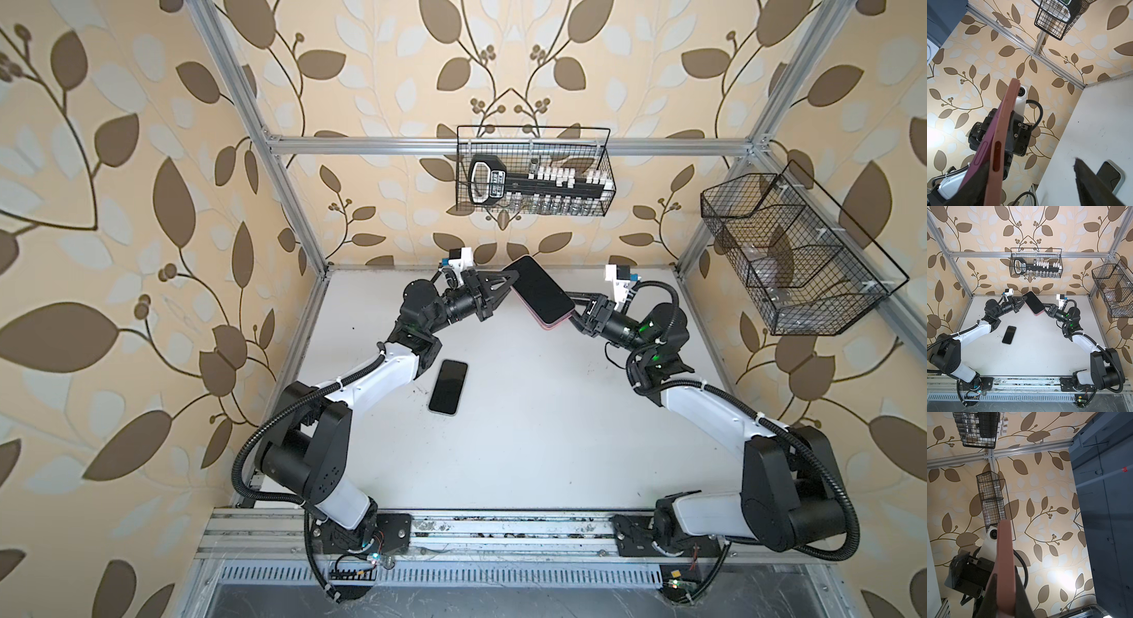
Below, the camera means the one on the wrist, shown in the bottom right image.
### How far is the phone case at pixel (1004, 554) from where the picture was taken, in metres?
Roughly 0.074 m

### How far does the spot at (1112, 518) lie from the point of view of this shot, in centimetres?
Roughly 293.3 cm

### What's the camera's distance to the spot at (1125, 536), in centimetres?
Roughly 280.0 cm

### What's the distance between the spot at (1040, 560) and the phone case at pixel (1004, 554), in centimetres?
Roughly 72.8 cm

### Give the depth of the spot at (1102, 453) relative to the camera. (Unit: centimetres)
Roughly 287.0 cm

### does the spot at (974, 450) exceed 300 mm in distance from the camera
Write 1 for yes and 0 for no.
1

